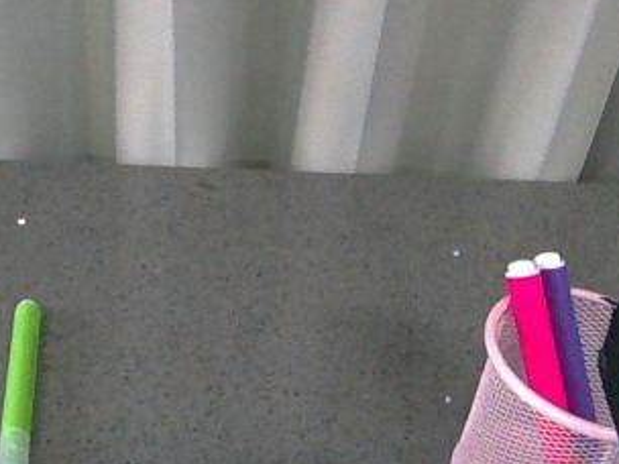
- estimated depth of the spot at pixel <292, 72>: 65.1cm
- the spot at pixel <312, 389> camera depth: 47.7cm
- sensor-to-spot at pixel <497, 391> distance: 37.7cm
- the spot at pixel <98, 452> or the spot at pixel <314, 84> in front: the spot at pixel <98, 452>
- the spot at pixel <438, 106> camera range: 69.3cm
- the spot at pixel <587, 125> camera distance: 68.1cm
